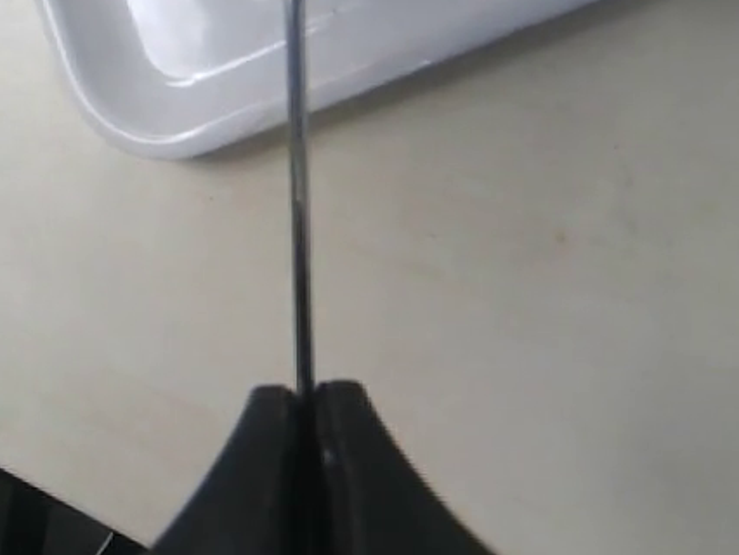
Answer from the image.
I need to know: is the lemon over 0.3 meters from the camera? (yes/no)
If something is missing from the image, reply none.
none

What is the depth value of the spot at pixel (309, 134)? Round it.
0.20 meters

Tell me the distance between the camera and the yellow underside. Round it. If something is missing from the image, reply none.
none

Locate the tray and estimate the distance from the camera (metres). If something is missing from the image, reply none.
(268, 32), 0.20 meters

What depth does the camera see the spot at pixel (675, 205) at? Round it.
0.17 meters

